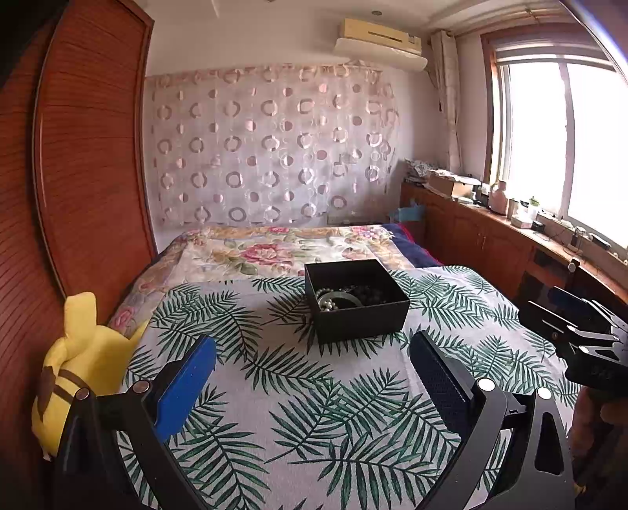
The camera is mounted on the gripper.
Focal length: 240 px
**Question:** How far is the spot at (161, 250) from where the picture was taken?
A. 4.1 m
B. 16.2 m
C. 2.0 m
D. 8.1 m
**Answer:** C

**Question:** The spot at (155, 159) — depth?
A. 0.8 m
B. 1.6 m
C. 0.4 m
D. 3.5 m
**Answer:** B

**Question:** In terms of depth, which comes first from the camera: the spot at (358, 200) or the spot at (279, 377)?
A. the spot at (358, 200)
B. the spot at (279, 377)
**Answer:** B

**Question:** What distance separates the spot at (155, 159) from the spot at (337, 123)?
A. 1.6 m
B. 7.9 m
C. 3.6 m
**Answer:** A

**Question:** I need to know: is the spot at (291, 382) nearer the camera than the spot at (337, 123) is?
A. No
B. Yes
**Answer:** B

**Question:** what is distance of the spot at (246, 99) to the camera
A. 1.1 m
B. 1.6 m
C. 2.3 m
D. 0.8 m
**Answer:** B

